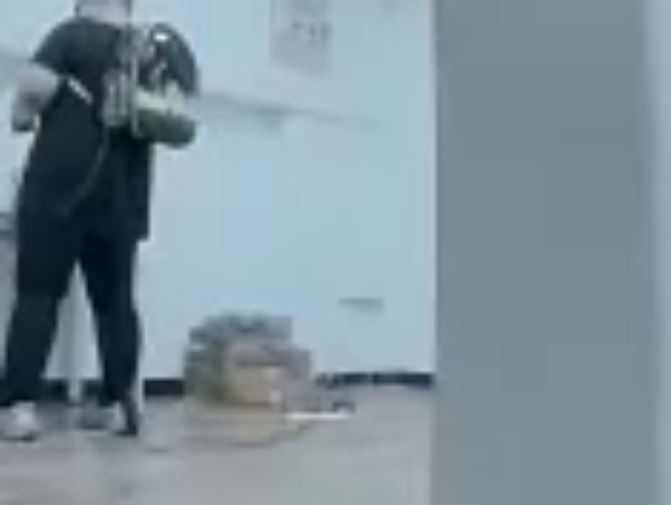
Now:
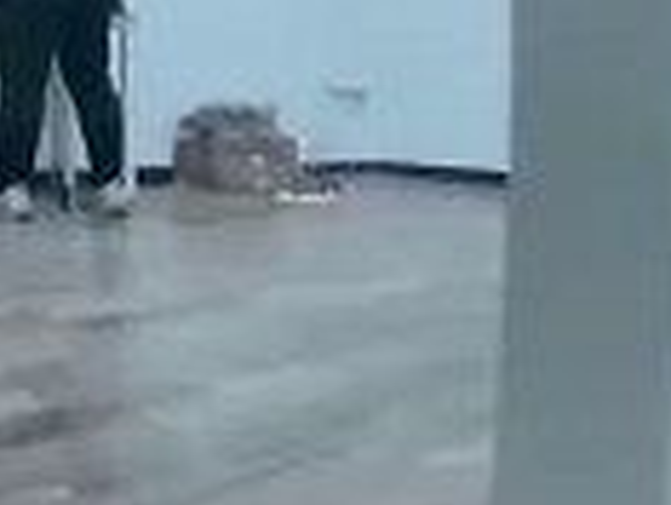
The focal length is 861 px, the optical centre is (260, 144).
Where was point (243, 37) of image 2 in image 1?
[256, 246]
